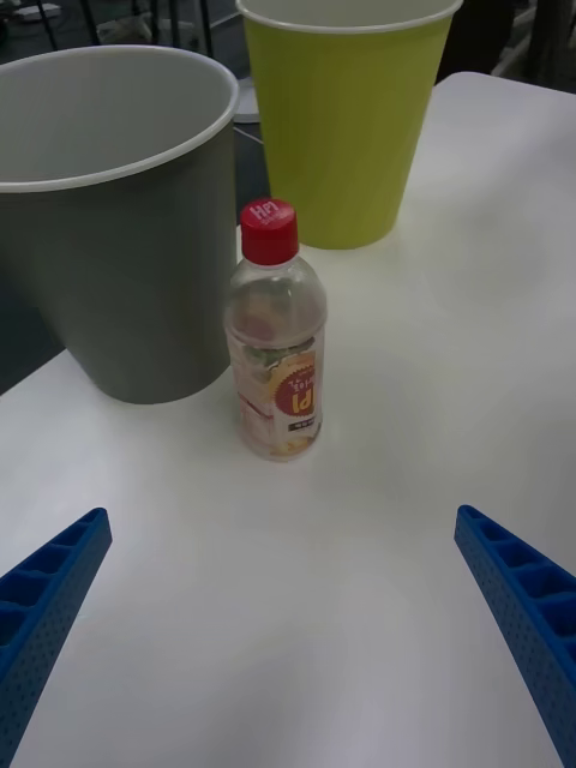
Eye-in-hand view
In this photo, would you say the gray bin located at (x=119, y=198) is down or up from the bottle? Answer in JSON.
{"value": "up"}
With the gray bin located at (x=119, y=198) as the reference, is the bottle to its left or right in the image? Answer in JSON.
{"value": "right"}
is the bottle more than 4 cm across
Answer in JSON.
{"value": true}
